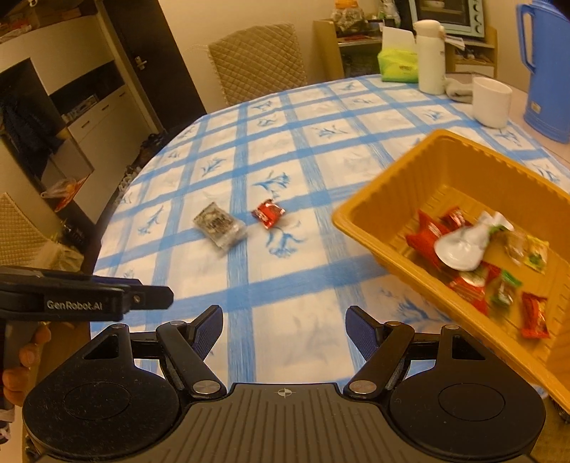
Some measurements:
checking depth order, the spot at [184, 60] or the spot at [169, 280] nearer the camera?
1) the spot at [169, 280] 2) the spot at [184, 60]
1
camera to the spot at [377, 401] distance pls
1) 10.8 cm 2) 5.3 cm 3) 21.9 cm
2
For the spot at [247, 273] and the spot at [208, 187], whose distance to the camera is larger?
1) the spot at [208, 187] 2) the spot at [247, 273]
1
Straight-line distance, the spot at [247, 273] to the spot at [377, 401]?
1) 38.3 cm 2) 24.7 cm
2
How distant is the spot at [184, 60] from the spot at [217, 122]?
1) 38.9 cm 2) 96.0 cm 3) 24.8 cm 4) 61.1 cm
2
